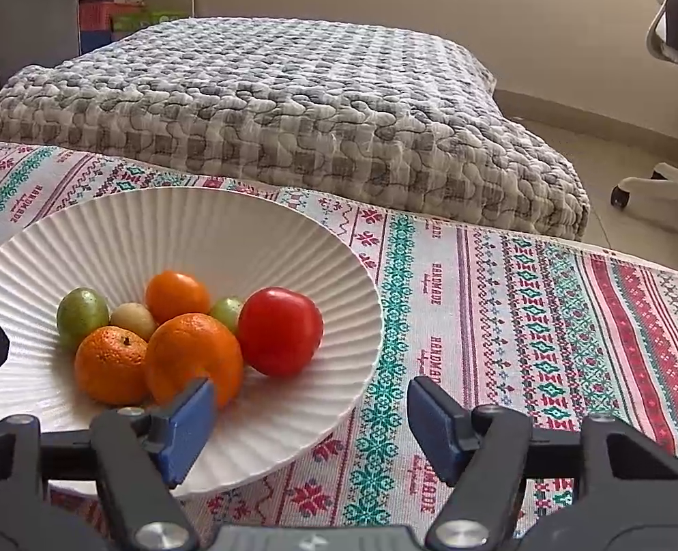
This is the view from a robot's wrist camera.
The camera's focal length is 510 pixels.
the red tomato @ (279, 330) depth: 20.8 centimeters.
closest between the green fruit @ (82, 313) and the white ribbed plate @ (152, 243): The green fruit.
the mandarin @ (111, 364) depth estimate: 19.4 centimeters.
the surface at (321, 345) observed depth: 22.8 centimeters.
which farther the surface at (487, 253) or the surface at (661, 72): The surface at (661, 72).
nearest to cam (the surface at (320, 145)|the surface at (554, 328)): The surface at (554, 328).
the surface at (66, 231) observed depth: 26.4 centimeters.
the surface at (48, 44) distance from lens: 52.0 centimeters.
